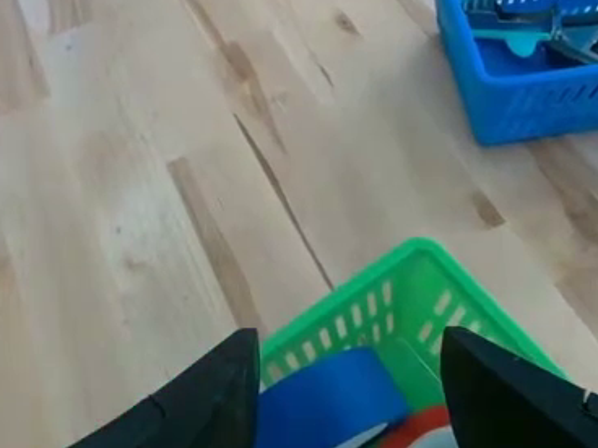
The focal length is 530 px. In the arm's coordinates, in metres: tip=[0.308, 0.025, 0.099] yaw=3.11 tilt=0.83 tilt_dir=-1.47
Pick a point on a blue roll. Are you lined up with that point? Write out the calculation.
Blue roll: at (324, 401)
Where the gripper would land, going straight down: (373, 411)
Offset right in the picture ~ -0.015 m
Offset up in the picture ~ 0.003 m
Picture right, in the arm's axes = (cos(yaw), sin(yaw)) = (cos(3.11), sin(3.11)) = (-1.000, 0.032)
Picture up, in the arm's axes = (-sin(yaw), cos(yaw)) = (-0.032, -1.000)
Move = offset right * picture right + offset up * picture up = -0.015 * (-1.000, 0.032) + 0.003 * (-0.032, -1.000) = (0.015, -0.003) m
New position = tip + move = (0.308, 0.025) + (0.015, -0.003) = (0.323, 0.022) m
Length of the move = sqrt(0.015**2 + (-0.003)**2) = 0.015 m
Lined up (within 0.02 m)? 0.015 < 0.02, so yes
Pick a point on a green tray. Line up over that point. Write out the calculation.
Green tray: at (405, 286)
Where the gripper would land, going straight down: (373, 411)
Offset right in the picture ~ 0.013 m
Offset up in the picture ~ 0.046 m
Picture right, in the arm's axes = (cos(yaw), sin(yaw)) = (cos(3.11), sin(3.11)) = (-1.000, 0.032)
Picture up, in the arm's axes = (-sin(yaw), cos(yaw)) = (-0.032, -1.000)
Move = offset right * picture right + offset up * picture up = 0.013 * (-1.000, 0.032) + 0.046 * (-0.032, -1.000) = (-0.014, -0.046) m
New position = tip + move = (0.308, 0.025) + (-0.014, -0.046) = (0.294, -0.021) m
Length of the move = sqrt((-0.014)**2 + (-0.046)**2) = 0.048 m
Lined up already (within 0.02 m)? 0.048 >= 0.02, so no
